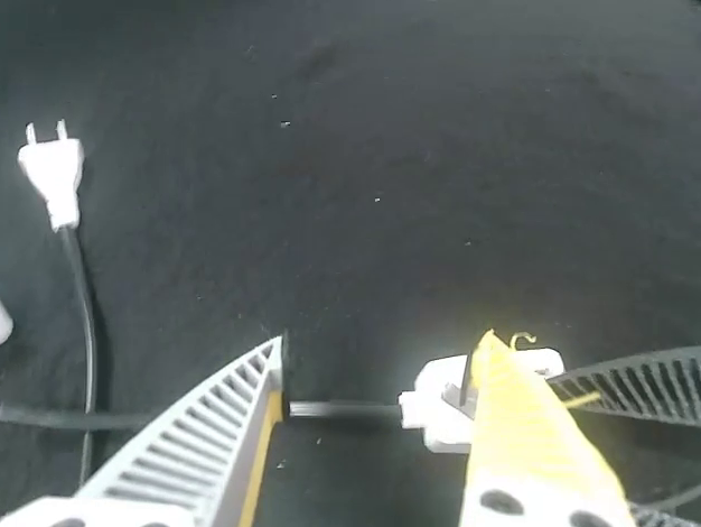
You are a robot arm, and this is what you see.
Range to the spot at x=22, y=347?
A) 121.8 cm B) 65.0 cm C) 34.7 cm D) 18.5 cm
D
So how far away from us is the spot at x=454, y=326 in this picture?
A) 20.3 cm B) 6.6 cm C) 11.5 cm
A
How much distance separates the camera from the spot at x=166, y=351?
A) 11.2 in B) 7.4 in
B
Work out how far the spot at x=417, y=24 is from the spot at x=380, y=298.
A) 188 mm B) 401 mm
A
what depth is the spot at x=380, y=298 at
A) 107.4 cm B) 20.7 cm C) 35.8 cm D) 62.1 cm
B
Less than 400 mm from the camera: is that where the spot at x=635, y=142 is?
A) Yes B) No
A
